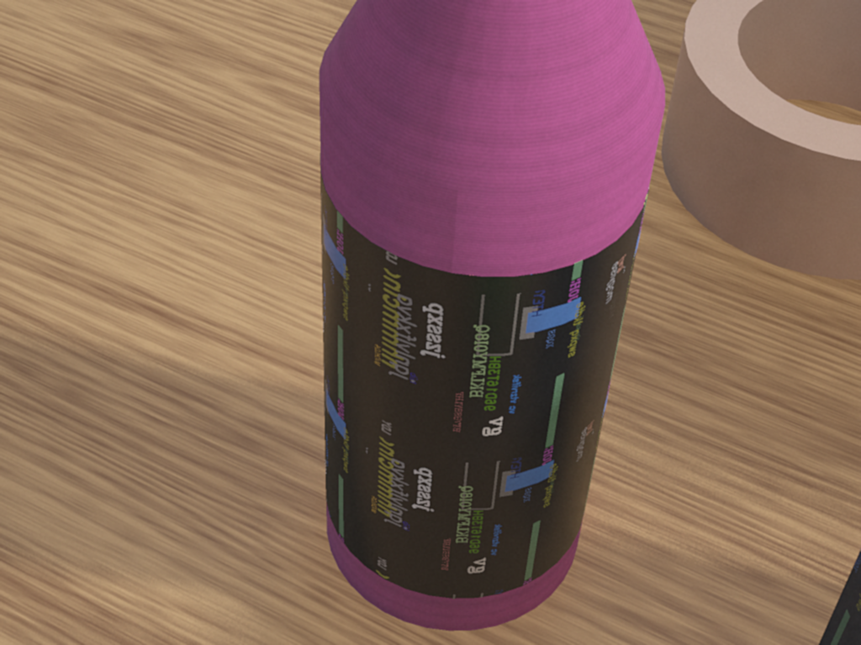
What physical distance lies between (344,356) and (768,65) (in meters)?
0.258

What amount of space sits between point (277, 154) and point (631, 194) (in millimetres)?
234

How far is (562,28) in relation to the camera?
0.834 feet

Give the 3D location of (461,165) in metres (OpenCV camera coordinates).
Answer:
(0.005, -0.028, 0.260)

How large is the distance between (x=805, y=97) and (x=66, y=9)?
0.904 ft

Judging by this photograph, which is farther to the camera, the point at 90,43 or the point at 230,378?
the point at 90,43

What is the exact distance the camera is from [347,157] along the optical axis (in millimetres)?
274

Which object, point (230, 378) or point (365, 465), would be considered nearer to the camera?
point (365, 465)

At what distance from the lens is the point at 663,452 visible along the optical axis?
1.349 ft

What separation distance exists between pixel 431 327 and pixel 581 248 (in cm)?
3.4

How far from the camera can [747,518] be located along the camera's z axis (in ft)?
1.300

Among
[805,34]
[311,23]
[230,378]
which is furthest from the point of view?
[311,23]

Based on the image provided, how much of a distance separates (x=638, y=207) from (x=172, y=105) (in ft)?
0.863

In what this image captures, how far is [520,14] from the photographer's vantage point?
0.824 feet

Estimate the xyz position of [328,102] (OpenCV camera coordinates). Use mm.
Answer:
(-19, -42, 276)

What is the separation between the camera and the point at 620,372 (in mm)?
431

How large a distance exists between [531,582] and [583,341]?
0.283 ft

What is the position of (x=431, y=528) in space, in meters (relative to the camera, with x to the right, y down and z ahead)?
(0.000, 0.048, 0.337)

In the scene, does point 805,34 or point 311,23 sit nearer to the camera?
point 805,34

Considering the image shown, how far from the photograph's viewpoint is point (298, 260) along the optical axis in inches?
18.05

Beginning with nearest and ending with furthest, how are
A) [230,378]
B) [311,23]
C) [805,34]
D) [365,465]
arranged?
[365,465] → [230,378] → [805,34] → [311,23]

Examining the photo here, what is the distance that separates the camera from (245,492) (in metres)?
0.395

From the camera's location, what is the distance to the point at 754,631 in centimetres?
37.2
